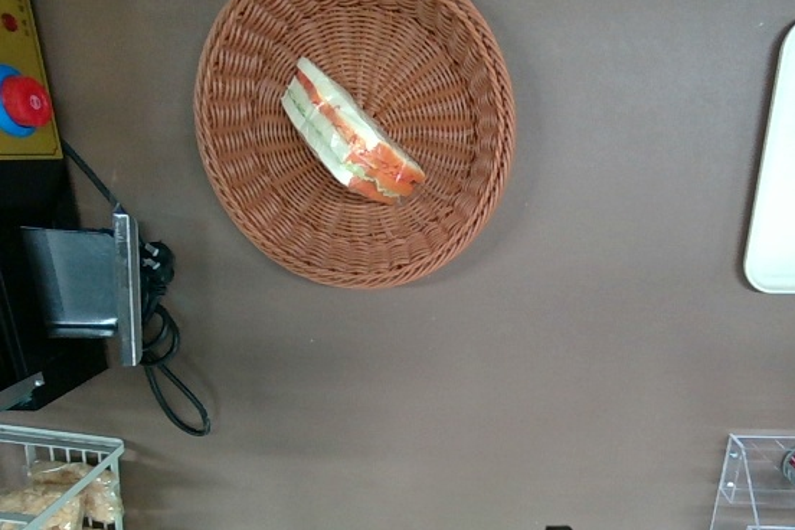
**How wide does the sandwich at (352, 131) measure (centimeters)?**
around 5.5 centimeters

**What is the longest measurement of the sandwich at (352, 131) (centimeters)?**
around 15.1 centimeters

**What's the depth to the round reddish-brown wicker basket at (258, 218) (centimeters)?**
around 55.0 centimeters

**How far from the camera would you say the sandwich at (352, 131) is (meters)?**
around 0.463 meters

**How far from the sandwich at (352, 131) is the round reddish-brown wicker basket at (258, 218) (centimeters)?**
around 15.0 centimeters

